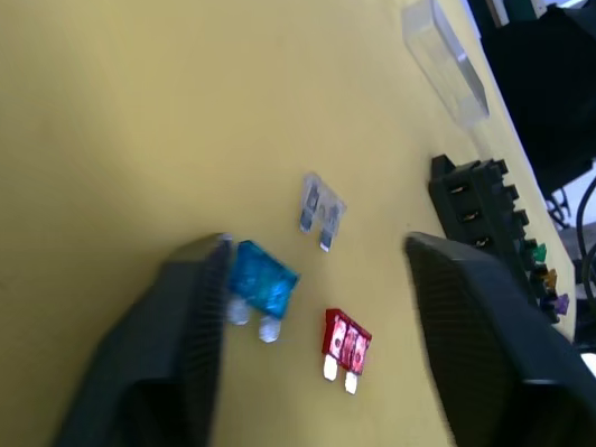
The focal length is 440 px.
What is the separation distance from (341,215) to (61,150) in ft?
0.30

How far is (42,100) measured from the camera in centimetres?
7.8

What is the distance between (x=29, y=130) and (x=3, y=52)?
0.050 ft

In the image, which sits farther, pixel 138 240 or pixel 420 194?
pixel 420 194

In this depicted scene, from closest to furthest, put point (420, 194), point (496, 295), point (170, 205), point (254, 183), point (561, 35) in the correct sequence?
1. point (496, 295)
2. point (170, 205)
3. point (254, 183)
4. point (420, 194)
5. point (561, 35)

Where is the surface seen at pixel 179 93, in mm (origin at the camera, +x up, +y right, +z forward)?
(32, -29, 105)

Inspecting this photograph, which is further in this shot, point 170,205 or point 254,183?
point 254,183

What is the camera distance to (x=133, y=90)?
95mm

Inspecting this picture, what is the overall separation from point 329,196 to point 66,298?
9.0cm

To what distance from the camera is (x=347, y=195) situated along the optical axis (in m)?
0.15

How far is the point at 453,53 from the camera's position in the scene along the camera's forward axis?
299 millimetres

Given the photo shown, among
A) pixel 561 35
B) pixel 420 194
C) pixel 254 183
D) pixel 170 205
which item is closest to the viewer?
pixel 170 205

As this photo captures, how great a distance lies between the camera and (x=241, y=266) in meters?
0.10

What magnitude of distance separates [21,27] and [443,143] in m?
0.25

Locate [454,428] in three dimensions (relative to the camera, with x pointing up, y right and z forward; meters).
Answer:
(-0.035, 0.026, 0.076)

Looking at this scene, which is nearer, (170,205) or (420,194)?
(170,205)

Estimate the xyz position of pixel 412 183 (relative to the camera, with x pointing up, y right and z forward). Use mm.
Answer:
(20, 56, 220)

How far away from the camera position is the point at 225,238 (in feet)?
0.32

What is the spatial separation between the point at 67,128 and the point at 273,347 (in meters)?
0.07

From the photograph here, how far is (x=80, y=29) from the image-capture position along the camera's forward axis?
0.290 ft

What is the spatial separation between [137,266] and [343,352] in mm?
65

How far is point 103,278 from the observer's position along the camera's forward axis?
0.258ft

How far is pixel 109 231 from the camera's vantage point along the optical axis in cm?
8.2
